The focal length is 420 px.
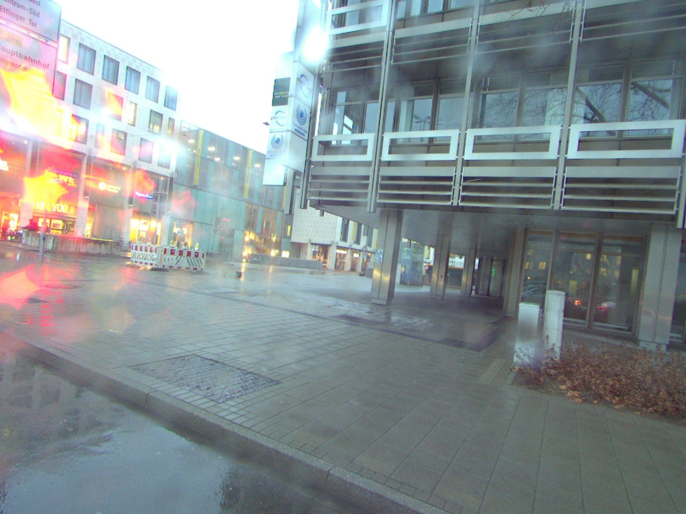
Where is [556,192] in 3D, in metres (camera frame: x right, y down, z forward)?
(5.78, -1.66, 11.65)

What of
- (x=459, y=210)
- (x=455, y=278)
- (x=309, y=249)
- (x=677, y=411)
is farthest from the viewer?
(x=309, y=249)

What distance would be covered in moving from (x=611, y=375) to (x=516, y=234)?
938 cm

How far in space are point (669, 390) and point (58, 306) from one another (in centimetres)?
974

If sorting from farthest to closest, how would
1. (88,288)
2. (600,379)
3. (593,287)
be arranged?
1. (593,287)
2. (88,288)
3. (600,379)

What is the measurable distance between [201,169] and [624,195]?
58186mm

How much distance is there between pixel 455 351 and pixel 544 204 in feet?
17.3

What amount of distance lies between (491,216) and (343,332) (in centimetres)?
689

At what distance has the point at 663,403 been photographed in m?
5.33

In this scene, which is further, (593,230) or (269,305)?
(593,230)

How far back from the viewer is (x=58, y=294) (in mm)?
9128

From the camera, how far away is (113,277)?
13799mm

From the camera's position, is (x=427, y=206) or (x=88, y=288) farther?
(x=427, y=206)

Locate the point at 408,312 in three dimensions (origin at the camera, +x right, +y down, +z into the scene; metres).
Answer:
(2.01, 1.65, 13.00)

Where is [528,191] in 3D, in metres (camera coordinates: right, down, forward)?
(5.15, -1.75, 12.00)

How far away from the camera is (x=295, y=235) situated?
79622 mm

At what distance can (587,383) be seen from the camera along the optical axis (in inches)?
227

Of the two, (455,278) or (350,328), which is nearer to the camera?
(350,328)

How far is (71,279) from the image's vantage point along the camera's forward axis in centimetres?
1177

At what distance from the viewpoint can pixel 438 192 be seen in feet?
39.7

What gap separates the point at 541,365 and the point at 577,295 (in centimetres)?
902

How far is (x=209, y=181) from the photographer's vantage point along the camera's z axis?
205 feet

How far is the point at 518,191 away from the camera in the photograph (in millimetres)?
12095
